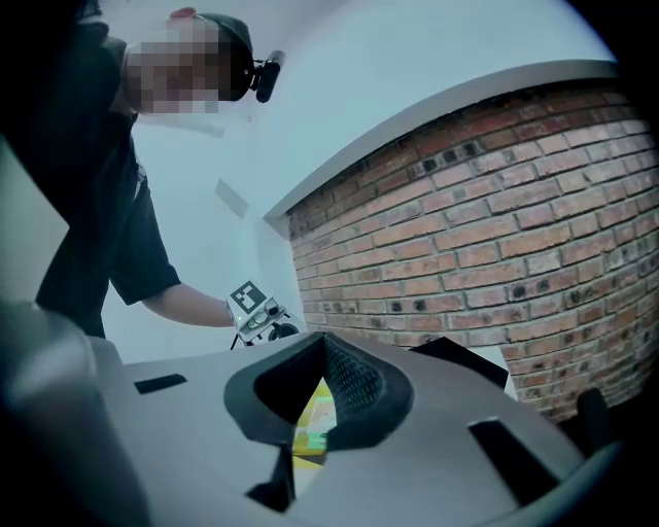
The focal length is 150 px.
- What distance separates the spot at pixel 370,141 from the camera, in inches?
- 16.0 inches.
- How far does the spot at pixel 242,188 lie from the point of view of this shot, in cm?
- 75.8 centimeters.
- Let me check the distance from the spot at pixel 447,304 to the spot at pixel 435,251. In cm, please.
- 16.0 centimeters.
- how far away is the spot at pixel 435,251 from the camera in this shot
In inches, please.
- 15.9 inches.
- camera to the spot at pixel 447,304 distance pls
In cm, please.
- 38.0 centimeters.
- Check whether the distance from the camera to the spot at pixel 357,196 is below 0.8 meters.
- Yes.
